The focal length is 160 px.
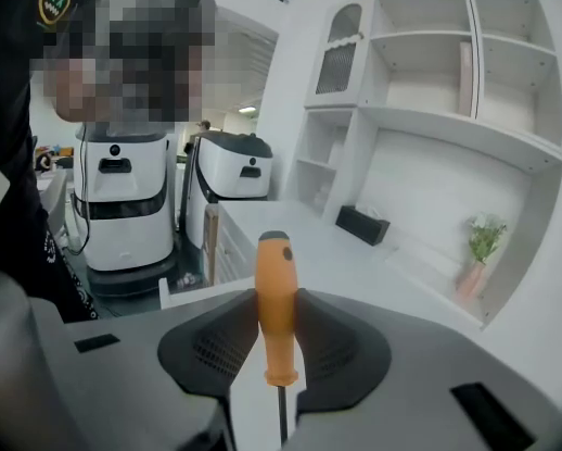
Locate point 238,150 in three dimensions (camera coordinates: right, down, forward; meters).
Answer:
(-0.257, -0.441, 0.894)

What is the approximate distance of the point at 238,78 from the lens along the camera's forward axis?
2.506 metres

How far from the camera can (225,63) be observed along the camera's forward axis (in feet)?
6.314

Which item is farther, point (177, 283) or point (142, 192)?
point (177, 283)

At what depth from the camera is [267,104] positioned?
1.343 meters

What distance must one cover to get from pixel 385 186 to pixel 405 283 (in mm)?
455

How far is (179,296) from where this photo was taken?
0.984ft

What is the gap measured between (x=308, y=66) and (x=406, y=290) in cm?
145.6

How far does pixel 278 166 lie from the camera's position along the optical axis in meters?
1.275

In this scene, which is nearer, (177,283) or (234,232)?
(234,232)

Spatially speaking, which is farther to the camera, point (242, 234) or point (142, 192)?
point (142, 192)

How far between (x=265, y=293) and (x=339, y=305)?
0.047m

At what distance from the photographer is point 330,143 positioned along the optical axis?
33.94 inches

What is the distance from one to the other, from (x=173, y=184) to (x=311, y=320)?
4.926ft

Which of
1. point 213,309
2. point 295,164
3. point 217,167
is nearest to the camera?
point 213,309

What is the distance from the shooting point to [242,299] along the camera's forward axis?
99mm

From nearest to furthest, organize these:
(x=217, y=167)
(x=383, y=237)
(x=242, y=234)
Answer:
(x=242, y=234), (x=383, y=237), (x=217, y=167)

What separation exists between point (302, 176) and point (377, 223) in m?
0.446

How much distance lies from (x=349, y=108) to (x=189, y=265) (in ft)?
4.551

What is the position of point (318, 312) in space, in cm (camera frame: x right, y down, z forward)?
(2.0, 4.8, 8.5)

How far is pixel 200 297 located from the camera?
324 mm

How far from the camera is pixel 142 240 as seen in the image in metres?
0.766

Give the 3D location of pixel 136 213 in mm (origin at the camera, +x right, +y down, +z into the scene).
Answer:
(-752, -45, 691)
